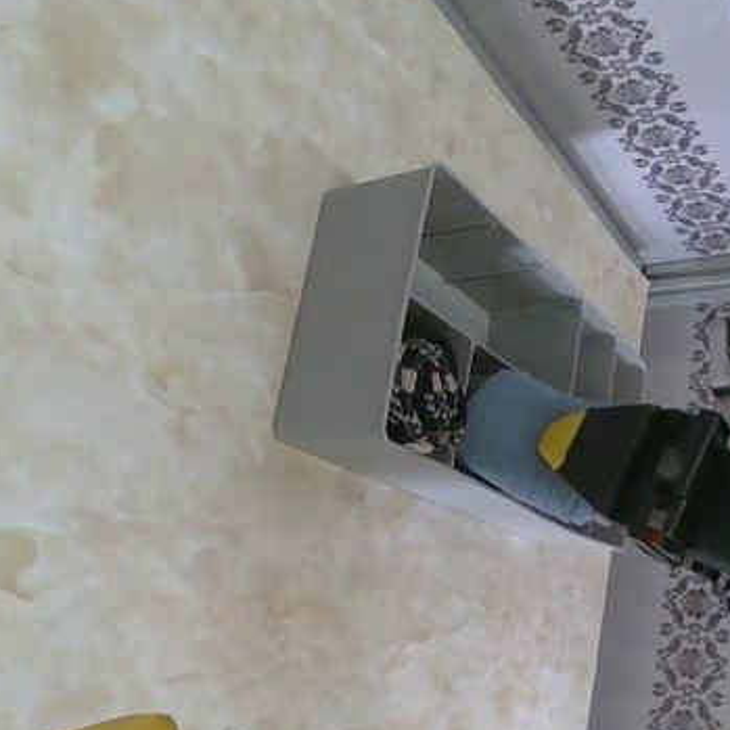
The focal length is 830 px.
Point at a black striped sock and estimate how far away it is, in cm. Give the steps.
Pixel: (425, 392)
Opposite edges: (420, 452), (439, 337)
Size in pixels = √((439 − 420)² + (452 − 337)²) = 117 px
True size ≈ 6.4 cm
Distance = focal length × true size ÷ size in pixels = 830 × 6.4 ÷ 117 = 45.4 cm
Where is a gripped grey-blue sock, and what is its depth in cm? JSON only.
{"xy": [507, 448], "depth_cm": 45.3}
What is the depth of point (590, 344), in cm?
61.2
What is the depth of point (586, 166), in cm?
77.9
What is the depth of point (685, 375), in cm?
90.6
